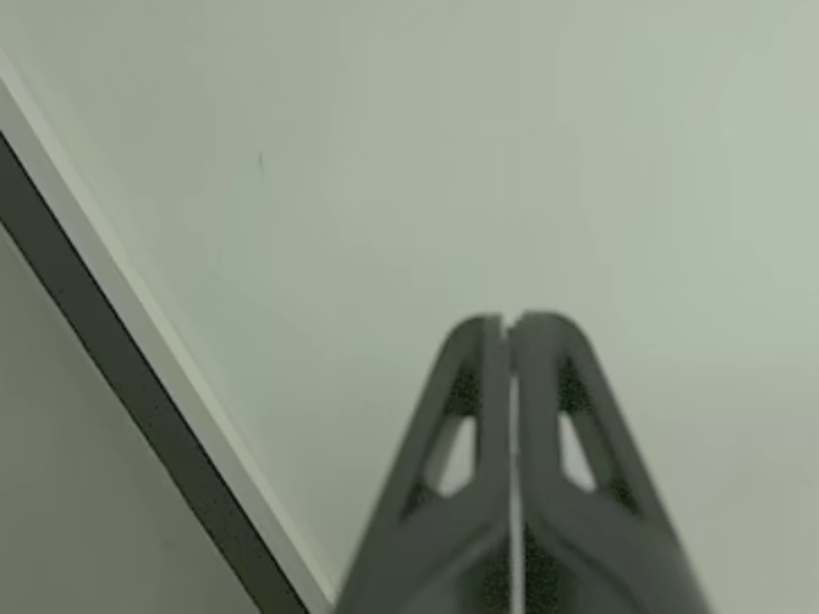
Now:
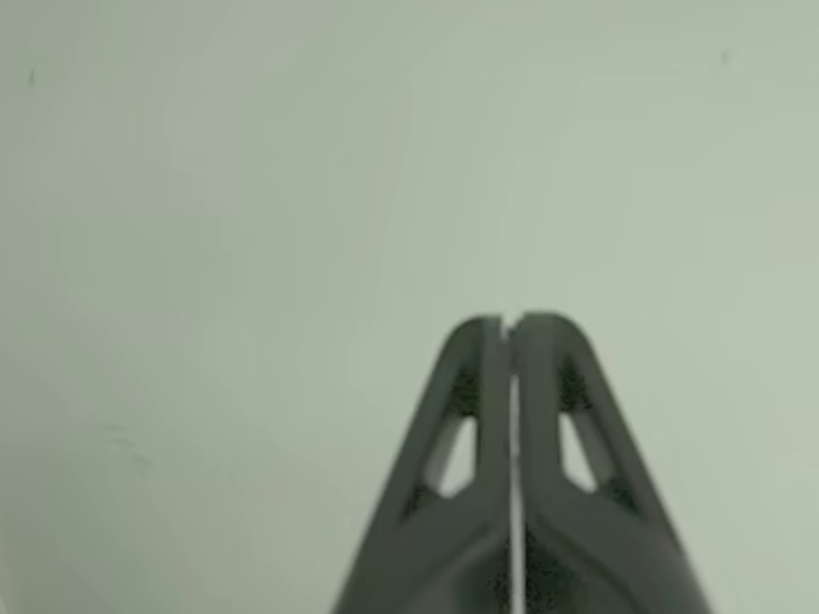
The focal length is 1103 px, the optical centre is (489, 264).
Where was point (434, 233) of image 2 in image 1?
[665, 196]
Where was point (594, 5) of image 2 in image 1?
out of view
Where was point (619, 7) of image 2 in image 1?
out of view
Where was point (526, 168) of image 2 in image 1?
[739, 106]
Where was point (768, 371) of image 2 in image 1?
out of view
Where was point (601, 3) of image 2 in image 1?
out of view
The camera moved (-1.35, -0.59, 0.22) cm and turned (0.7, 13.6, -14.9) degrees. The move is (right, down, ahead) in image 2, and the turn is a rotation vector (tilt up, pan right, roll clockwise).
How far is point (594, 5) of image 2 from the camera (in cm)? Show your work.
In image 1: out of view, so can't triangulate
Depth ≈ 62.9 cm
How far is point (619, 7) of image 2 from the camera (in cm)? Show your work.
In image 1: out of view, so can't triangulate
Depth ≈ 63.0 cm
